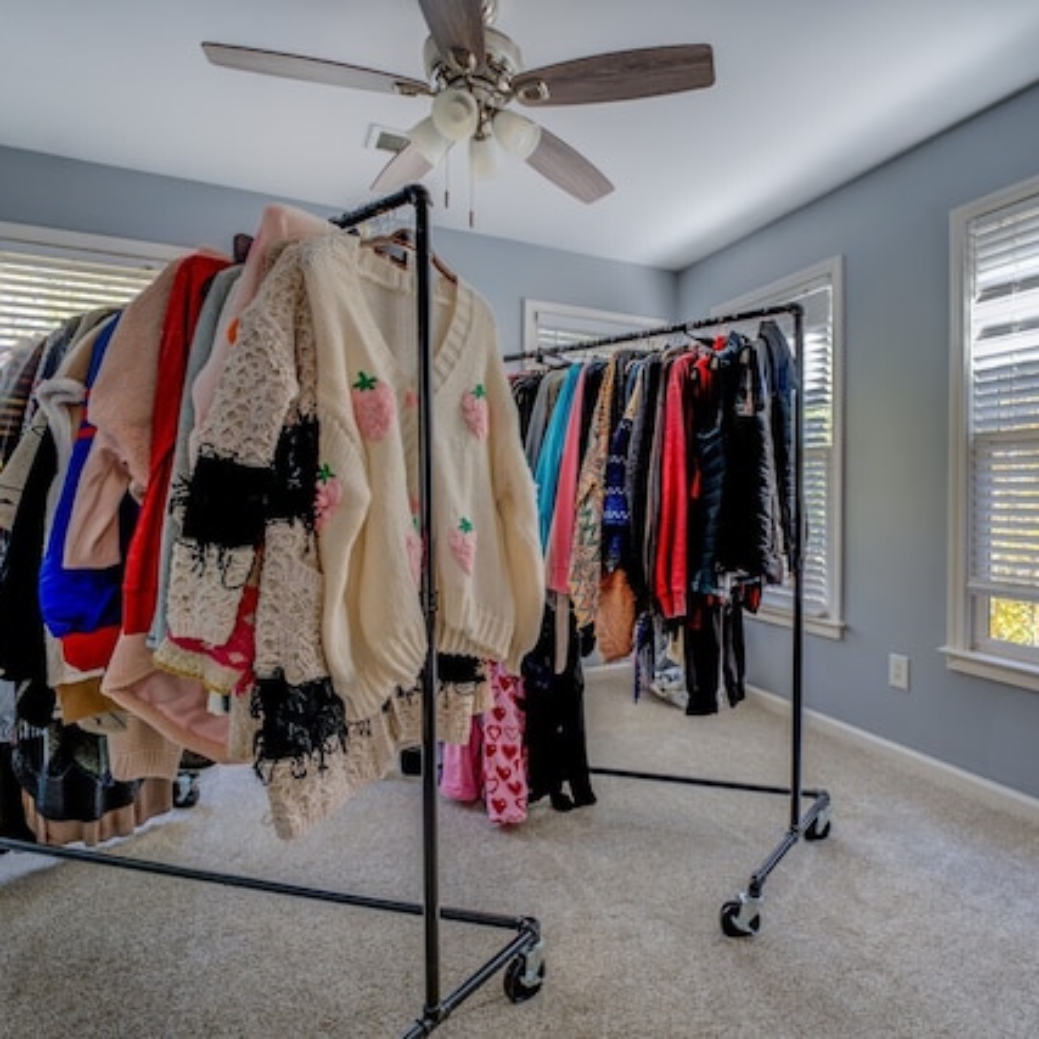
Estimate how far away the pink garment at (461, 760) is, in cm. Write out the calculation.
Opposite edges: (474, 716), (474, 805)
Actual span ≈ 31.3 cm
Apparent span = 805 − 716 = 89 px
Focal length ≈ 640 px
Depth = focal length × actual span ÷ apparent span = 640 × 31.3 ÷ 89 = 225.1 cm
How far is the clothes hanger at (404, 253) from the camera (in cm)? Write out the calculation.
Opposite edges: (364, 237), (459, 282)
Actual span ≈ 20.2 cm
Apparent span = √((459 − 364)² + (282 − 237)²) = 105 px
Depth = focal length × actual span ÷ apparent span = 640 × 20.2 ÷ 105 = 123.1 cm
